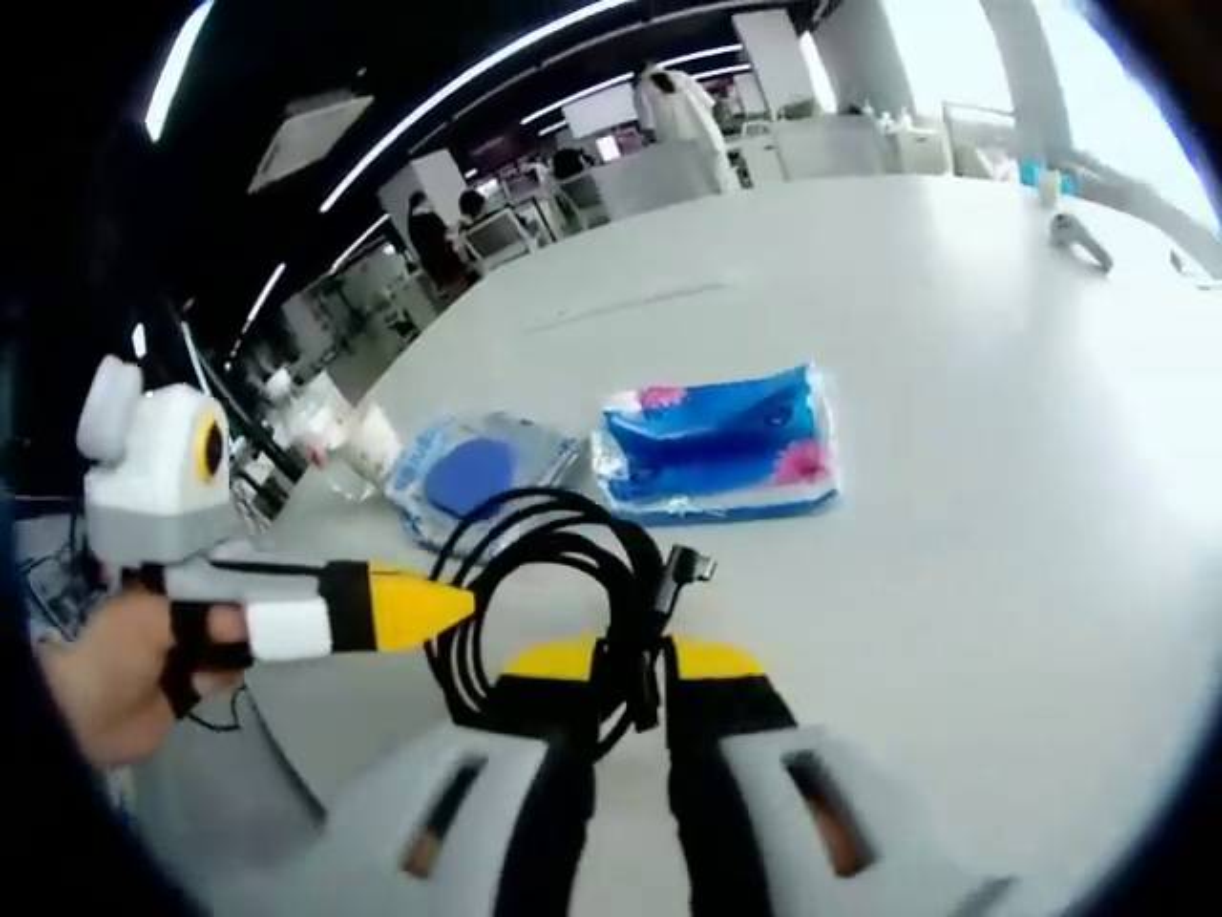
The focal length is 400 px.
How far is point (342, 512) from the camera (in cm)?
39.5
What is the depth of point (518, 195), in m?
2.902
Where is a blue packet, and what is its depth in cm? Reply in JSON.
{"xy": [722, 449], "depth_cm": 22.4}
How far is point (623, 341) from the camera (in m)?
0.392
